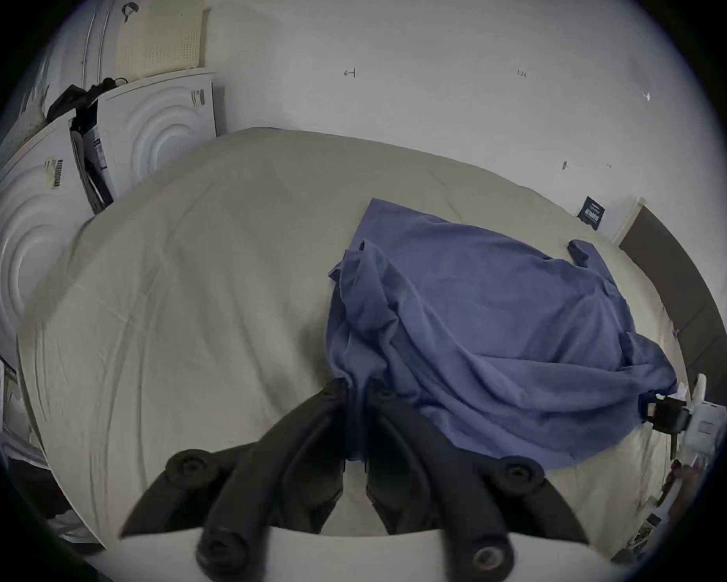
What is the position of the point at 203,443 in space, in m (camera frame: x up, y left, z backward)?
(-0.104, 0.109, -0.102)

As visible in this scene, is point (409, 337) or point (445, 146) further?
point (445, 146)

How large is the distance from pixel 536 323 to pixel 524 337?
0.034m

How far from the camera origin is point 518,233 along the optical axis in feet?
1.151

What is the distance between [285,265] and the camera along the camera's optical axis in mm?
211

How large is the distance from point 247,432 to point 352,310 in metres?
0.113

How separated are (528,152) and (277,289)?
3.464ft

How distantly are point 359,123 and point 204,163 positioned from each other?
0.613 meters

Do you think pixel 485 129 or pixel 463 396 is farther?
pixel 485 129

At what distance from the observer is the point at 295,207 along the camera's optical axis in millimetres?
285

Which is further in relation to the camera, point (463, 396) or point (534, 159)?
point (534, 159)

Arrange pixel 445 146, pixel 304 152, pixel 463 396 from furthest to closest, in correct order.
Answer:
pixel 445 146 → pixel 304 152 → pixel 463 396

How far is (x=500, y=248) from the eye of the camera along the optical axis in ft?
0.881

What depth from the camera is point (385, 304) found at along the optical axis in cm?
15.8

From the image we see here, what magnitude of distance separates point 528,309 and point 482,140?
822 millimetres

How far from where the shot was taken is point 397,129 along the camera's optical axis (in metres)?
0.724

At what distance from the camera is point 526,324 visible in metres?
0.196

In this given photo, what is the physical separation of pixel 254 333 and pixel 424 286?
0.159 metres

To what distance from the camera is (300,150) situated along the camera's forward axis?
486 millimetres

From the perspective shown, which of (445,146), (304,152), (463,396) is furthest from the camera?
(445,146)

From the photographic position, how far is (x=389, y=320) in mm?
153

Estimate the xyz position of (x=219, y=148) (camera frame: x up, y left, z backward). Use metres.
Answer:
(0.441, 0.444, -0.499)

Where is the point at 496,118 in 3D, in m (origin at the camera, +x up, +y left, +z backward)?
(0.665, -0.520, -0.587)
